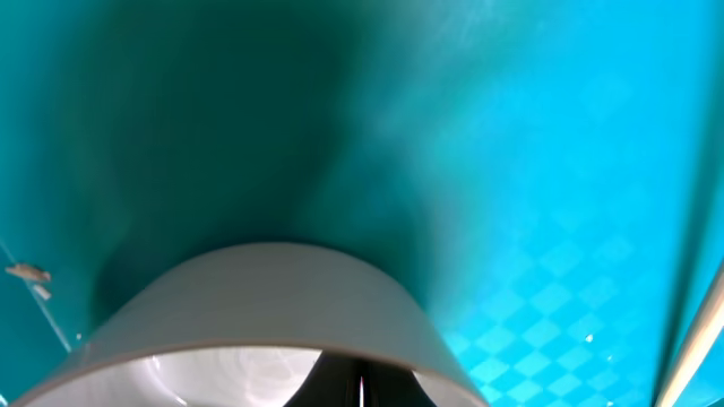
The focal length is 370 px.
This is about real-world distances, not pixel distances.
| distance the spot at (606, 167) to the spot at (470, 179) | 4.1 cm |
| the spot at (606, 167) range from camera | 10.5 cm |
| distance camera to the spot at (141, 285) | 11.0 cm |
